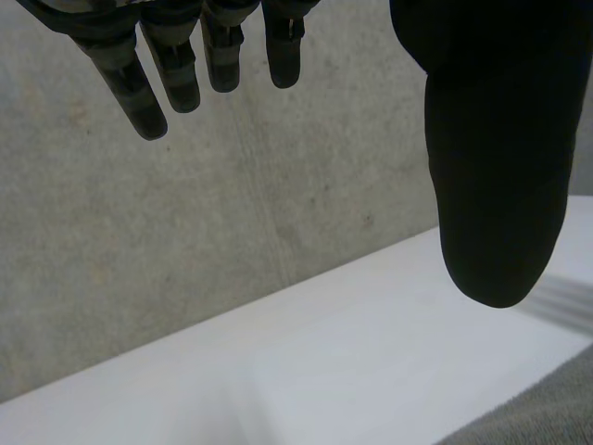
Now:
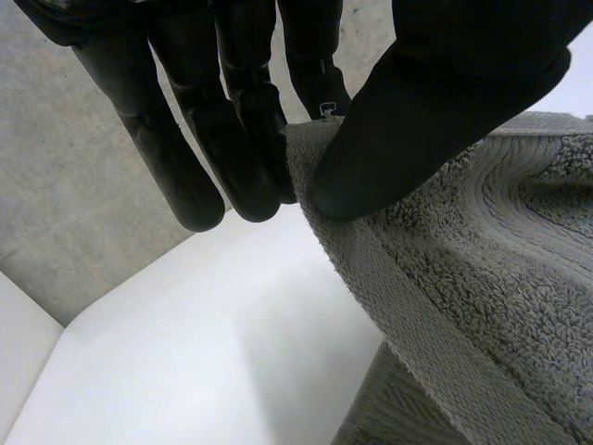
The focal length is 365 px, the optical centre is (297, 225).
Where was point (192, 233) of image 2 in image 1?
[131, 348]
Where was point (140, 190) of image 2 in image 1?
[94, 299]
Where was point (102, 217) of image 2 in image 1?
[47, 317]
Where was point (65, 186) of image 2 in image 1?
[22, 283]
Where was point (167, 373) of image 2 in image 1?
out of view
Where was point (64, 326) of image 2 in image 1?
out of view
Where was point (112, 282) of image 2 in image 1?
[32, 384]
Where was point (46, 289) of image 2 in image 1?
out of view
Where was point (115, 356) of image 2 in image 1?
out of view
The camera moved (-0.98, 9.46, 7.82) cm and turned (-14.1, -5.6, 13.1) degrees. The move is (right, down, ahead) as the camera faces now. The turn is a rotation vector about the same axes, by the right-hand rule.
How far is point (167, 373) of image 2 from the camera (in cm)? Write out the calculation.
In image 1: out of view, so can't triangulate
Depth by eye ~ 31.2 cm
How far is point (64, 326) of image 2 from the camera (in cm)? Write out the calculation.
In image 1: out of view, so can't triangulate
Depth by eye ~ 60.5 cm
